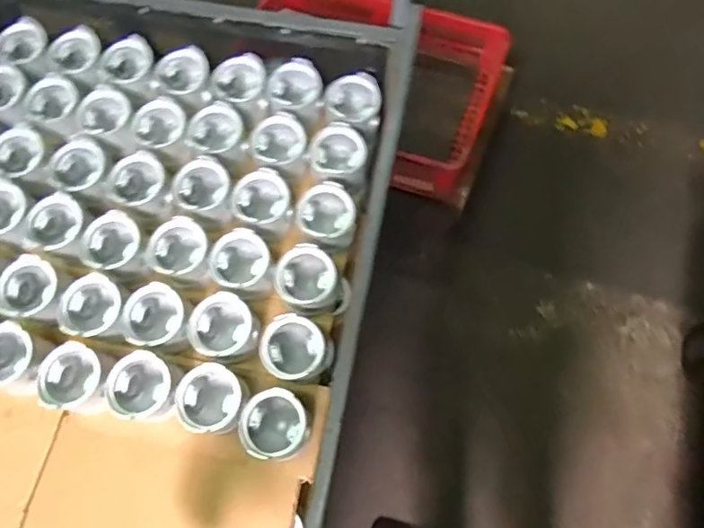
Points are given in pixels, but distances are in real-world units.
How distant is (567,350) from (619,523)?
391mm

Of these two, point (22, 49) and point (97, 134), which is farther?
point (22, 49)

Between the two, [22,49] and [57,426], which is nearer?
[57,426]

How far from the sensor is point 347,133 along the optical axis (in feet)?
2.628

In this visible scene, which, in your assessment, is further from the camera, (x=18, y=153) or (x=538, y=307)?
(x=538, y=307)

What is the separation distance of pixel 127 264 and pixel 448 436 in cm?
80.6

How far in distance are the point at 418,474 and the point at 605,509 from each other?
16.92 inches

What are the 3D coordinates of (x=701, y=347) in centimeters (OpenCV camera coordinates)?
(78.8, 18.9, 115.9)

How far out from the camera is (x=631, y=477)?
3.840 ft

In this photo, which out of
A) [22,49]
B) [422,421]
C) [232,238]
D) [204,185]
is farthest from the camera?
[422,421]

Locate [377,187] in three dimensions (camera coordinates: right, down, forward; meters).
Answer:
(0.034, -0.103, 0.691)

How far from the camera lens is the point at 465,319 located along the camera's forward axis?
1.361 meters

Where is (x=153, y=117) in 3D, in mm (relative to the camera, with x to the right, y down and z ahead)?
(-323, -238, 839)

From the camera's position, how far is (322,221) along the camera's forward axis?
2.771ft

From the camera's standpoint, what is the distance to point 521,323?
1.315 m

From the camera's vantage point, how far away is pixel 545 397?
49.21 inches

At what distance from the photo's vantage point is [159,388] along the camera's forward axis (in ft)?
2.256

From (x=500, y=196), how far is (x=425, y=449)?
2.187ft

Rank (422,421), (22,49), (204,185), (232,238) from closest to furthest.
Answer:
(232,238) < (204,185) < (22,49) < (422,421)

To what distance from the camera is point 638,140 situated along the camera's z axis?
4.649 ft

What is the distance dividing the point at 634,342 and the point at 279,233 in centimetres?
94.4

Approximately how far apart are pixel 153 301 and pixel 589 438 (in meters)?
1.027

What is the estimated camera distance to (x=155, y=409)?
674mm
